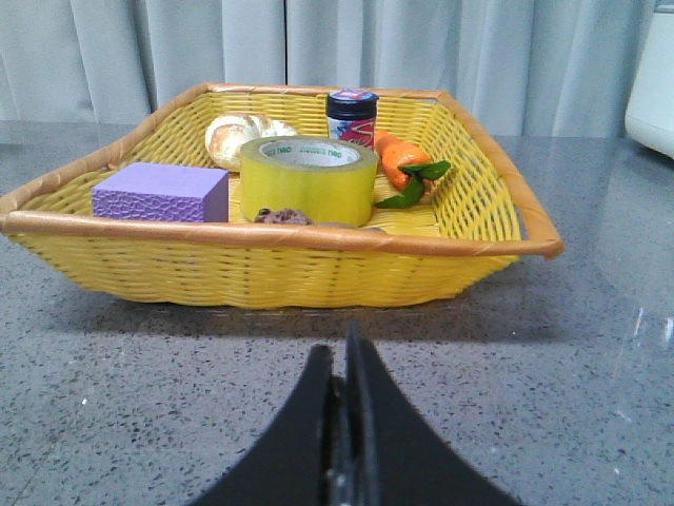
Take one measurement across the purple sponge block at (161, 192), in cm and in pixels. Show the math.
Actual size ≈ 7.6 cm
Edges: (93, 190), (228, 194)
Size in the image = √((228 - 93)² + (194 - 190)²) = 135 px
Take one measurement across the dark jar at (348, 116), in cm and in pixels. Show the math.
Actual size ≈ 4.5 cm
Edges: (326, 115), (375, 119)
Size in the image = √((375 - 326)² + (119 - 115)²) = 49 px
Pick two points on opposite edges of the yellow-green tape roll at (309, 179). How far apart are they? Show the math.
Actual size ≈ 10.3 cm
Edges: (240, 177), (374, 182)
Size in the image = √((374 - 240)² + (182 - 177)²) = 134 px
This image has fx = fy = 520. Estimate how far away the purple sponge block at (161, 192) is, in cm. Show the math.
Depth = focal length × actual size / size in the image = 520 × 7.6 / 135 = 29.3 cm
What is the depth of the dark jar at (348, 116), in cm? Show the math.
Depth = focal length × actual size / size in the image = 520 × 4.5 / 49 = 47.8 cm
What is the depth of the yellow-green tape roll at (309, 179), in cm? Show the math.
Depth = focal length × actual size / size in the image = 520 × 10.3 / 134 = 40.0 cm
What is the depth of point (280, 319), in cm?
29.8
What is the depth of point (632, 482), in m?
0.20
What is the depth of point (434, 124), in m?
0.56
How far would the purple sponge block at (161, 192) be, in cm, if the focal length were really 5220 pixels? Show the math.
Depth = focal length × actual size / size in the image = 5220 × 7.6 / 135 = 293.9 cm
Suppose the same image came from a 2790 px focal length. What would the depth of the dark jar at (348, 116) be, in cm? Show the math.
Depth = focal length × actual size / size in the image = 2790 × 4.5 / 49 = 256.2 cm
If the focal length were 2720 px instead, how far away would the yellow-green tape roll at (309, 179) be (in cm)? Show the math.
Depth = focal length × actual size / size in the image = 2720 × 10.3 / 134 = 209.1 cm
